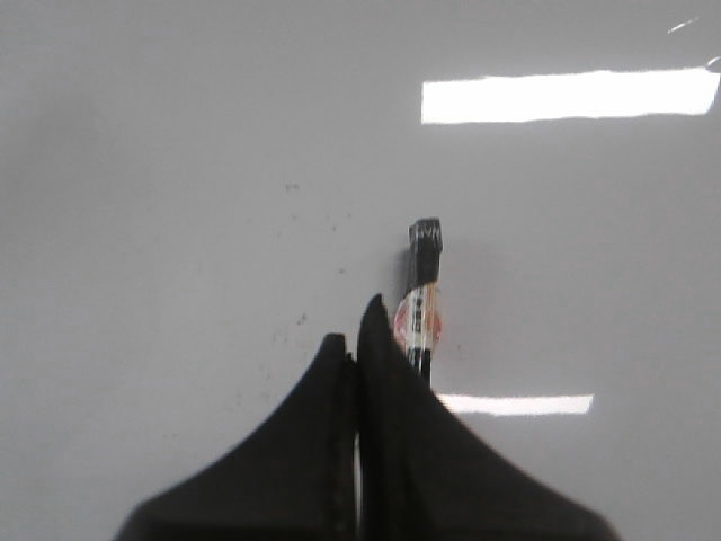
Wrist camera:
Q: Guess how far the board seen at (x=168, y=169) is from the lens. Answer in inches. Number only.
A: 15.5
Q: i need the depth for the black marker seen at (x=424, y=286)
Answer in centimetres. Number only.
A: 33.9
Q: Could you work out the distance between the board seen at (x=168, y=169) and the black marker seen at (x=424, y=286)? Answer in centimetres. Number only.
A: 20.0
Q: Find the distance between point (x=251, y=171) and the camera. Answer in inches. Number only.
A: 15.5
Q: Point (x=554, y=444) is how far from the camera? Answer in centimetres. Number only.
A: 33.5
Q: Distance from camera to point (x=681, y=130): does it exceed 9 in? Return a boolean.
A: true
